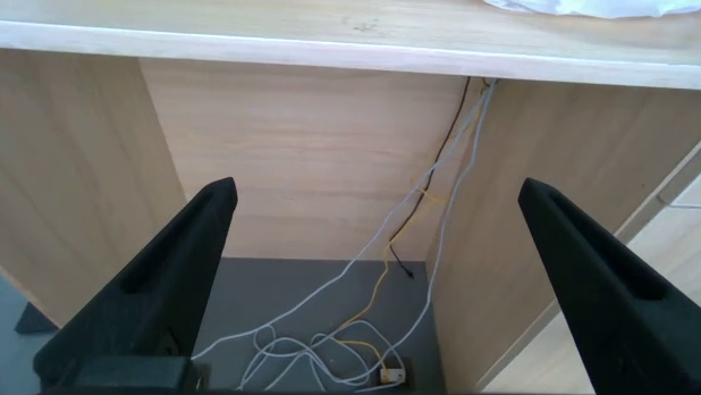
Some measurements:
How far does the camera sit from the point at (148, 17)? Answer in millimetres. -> Approx. 294 mm
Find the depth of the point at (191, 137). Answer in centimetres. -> Approx. 90.2 cm
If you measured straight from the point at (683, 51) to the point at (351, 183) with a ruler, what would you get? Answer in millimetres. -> Approx. 773 mm
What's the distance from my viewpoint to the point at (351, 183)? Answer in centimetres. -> Approx. 102.3 cm
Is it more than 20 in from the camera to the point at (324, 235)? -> Yes
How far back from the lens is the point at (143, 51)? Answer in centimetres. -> Approx. 28.5 cm
